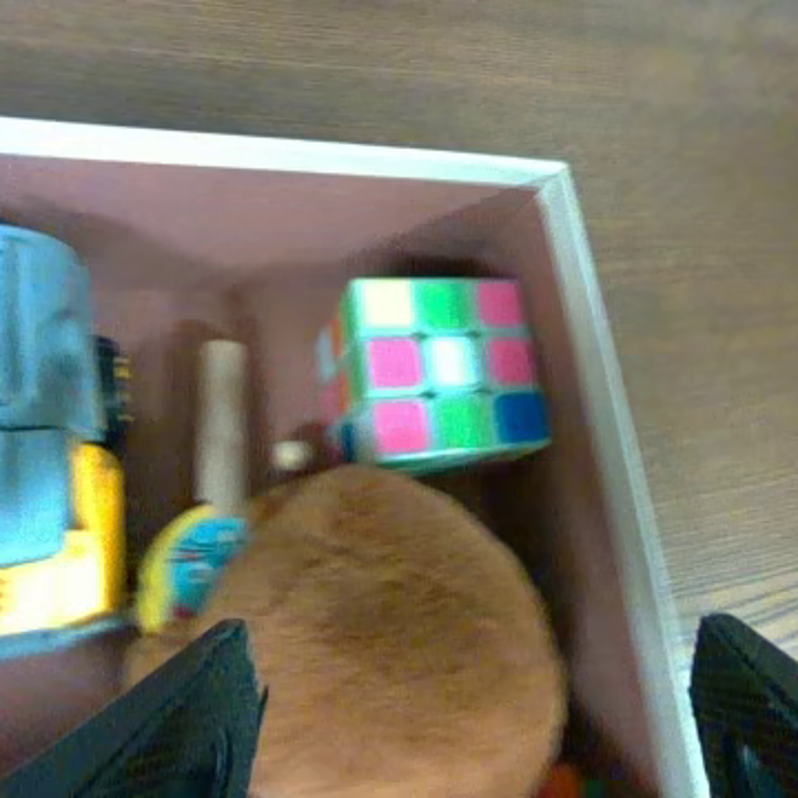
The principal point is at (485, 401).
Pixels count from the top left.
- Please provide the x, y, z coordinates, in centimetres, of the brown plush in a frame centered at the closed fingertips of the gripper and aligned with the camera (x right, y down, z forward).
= (-2.2, 1.2, 6.9)
